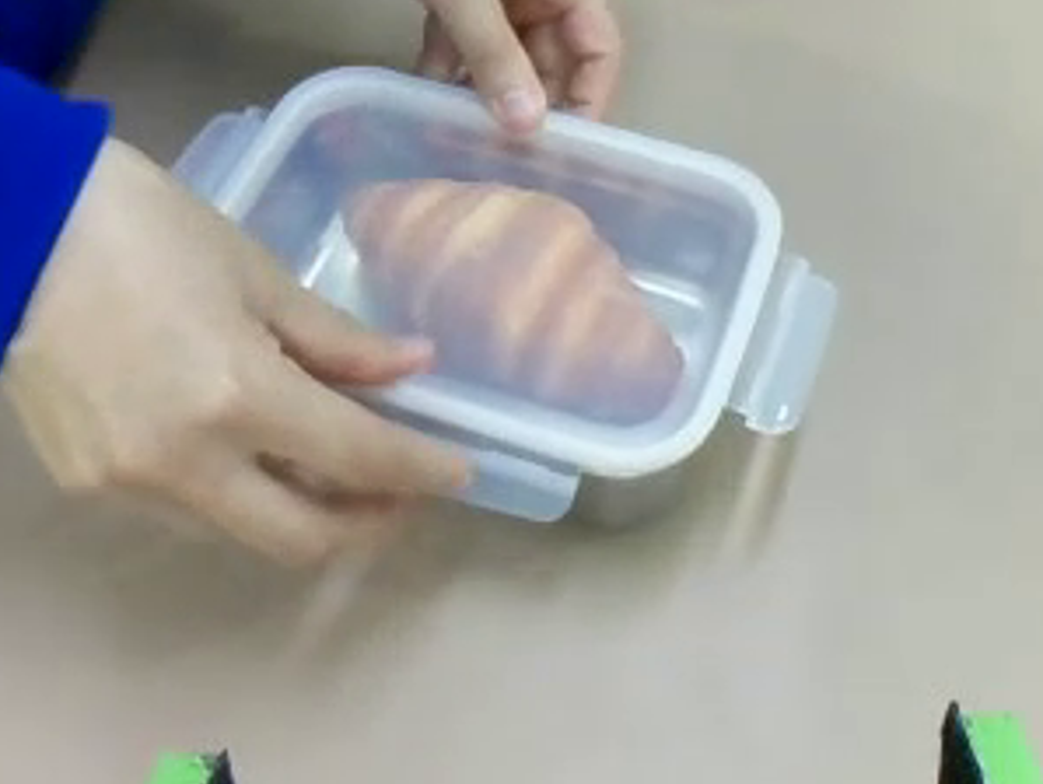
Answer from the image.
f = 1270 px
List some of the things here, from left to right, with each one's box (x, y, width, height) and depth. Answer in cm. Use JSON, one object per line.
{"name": "rectangular metal container", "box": [175, 66, 661, 459], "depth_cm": 46.8}
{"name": "croissant", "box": [343, 178, 339, 246], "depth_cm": 43.3}

